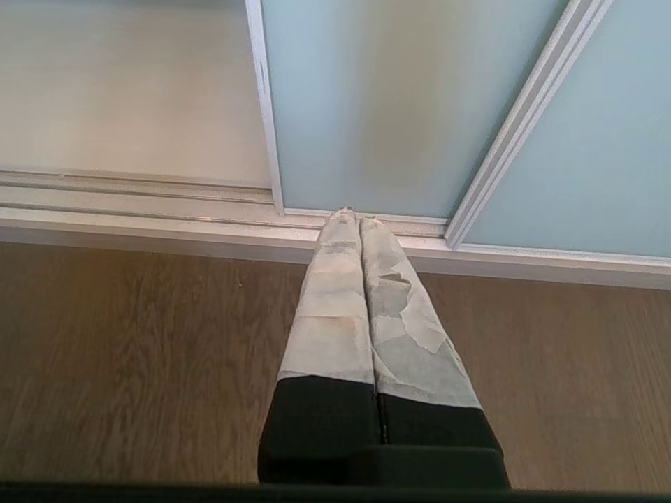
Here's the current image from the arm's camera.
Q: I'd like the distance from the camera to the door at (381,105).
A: 49.9 centimeters.
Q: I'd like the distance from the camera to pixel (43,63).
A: 83.7 centimeters.
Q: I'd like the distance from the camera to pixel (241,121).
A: 80.2 centimeters.
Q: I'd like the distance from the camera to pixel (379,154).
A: 57.8 centimeters.
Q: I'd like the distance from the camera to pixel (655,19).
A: 35.7 centimeters.
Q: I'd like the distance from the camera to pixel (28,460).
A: 61.4 centimeters.
